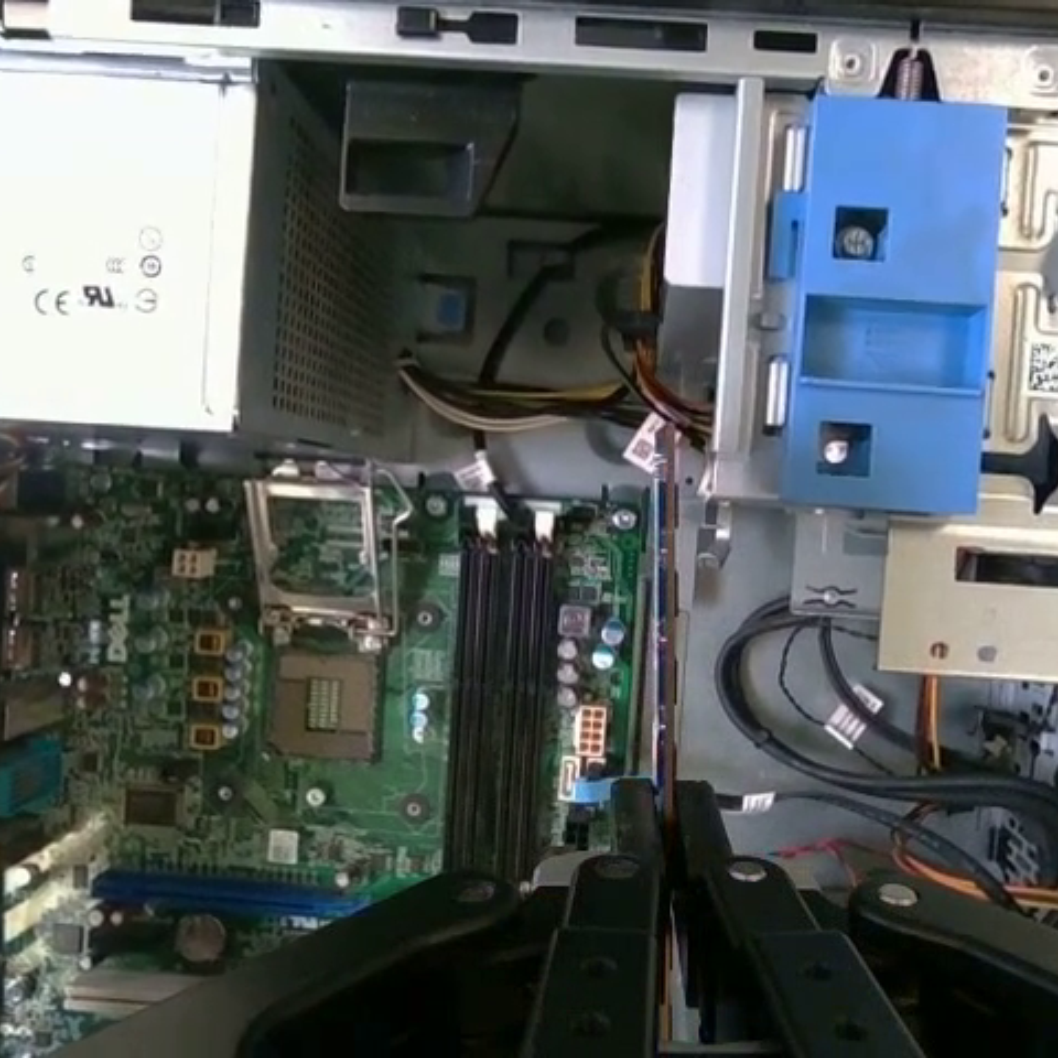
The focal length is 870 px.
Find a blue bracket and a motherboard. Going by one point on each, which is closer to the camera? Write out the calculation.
Blue bracket: at (882, 243), depth: about 17.6 cm
Motherboard: at (296, 695), depth: about 33.6 cm
Depths: 17.6 < 33.6
Closer: blue bracket
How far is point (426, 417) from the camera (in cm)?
34.2
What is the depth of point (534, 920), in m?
0.108
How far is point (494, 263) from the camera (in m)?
0.340
